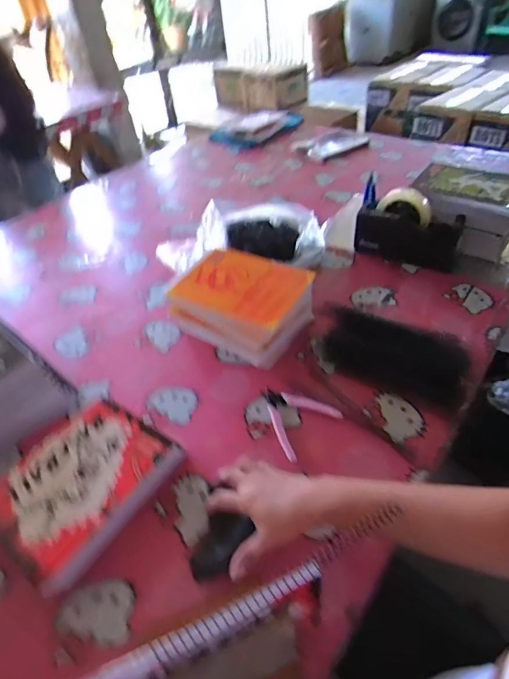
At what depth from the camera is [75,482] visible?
490 millimetres

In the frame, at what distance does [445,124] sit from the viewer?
1.82m

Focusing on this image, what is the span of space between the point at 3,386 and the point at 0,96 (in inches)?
59.15

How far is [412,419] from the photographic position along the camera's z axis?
0.57 metres

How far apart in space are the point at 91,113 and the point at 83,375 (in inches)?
70.98

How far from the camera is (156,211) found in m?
1.15

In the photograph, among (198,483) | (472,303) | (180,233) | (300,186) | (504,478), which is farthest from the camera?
(504,478)

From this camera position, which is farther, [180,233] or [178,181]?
[178,181]

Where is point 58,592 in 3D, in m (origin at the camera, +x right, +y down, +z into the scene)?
(-0.200, 0.259, 0.412)

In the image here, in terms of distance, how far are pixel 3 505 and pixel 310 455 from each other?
391 millimetres

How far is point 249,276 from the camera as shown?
0.65 meters

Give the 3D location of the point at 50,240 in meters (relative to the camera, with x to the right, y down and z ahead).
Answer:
(-0.547, -0.266, 1.081)

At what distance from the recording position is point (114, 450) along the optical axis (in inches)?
20.33

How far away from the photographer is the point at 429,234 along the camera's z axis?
0.77 metres

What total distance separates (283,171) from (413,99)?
160.8cm

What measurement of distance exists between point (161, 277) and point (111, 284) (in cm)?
10.9

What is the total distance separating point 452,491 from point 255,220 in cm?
73.0

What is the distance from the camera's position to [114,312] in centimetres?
80.5

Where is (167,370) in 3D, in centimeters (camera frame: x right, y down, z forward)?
(-14.6, 5.1, 67.9)

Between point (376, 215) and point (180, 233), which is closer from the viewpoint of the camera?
point (376, 215)

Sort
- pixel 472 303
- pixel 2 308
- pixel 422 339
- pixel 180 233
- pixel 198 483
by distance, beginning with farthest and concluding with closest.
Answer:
pixel 180 233, pixel 2 308, pixel 472 303, pixel 422 339, pixel 198 483

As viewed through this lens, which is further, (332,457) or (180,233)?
(180,233)

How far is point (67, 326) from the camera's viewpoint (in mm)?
771
